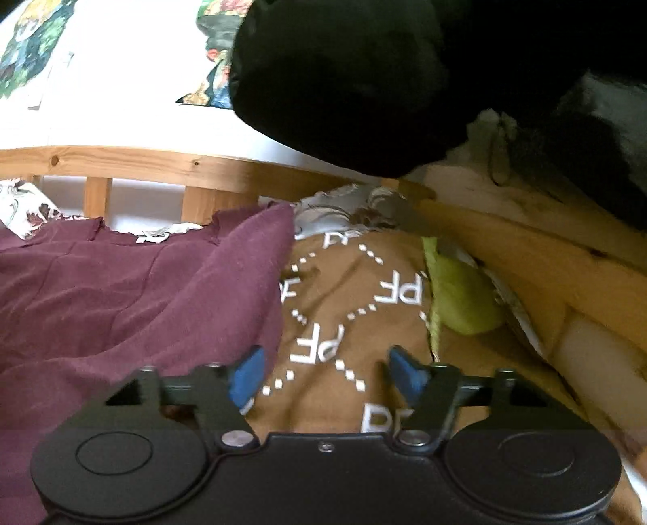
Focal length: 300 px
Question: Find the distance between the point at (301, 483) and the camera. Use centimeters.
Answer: Approximately 4.4 centimeters.

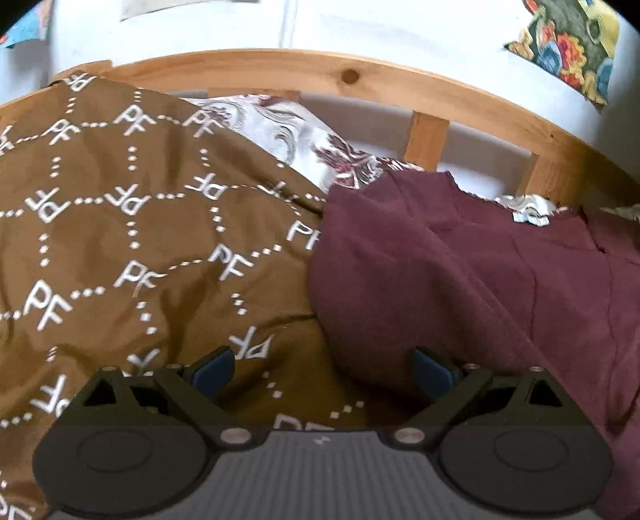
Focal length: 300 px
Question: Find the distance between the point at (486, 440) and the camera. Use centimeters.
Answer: Approximately 5.1 centimeters.

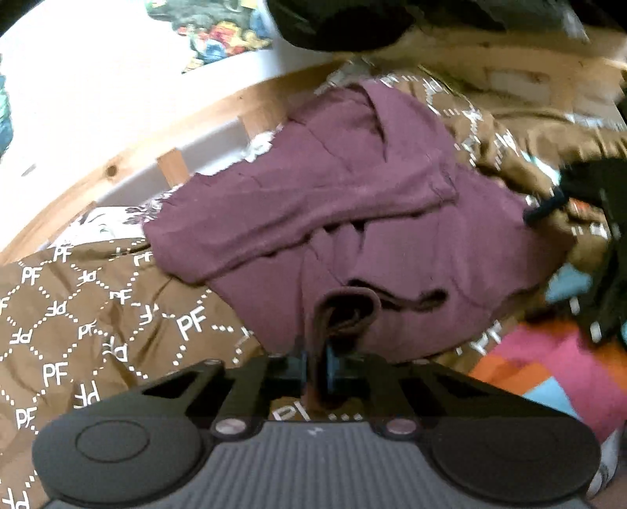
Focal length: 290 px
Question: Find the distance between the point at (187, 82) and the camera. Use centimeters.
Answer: Approximately 47.1 centimeters.

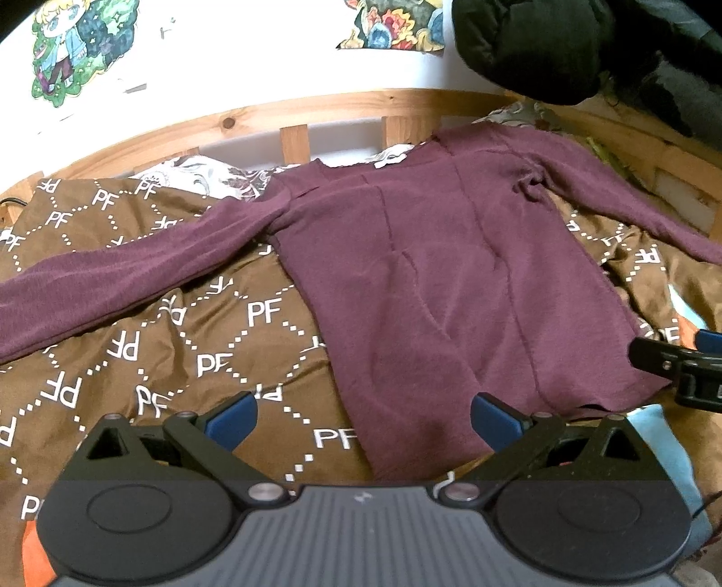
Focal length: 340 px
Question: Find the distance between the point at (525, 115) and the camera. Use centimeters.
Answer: Approximately 47.4 centimeters.

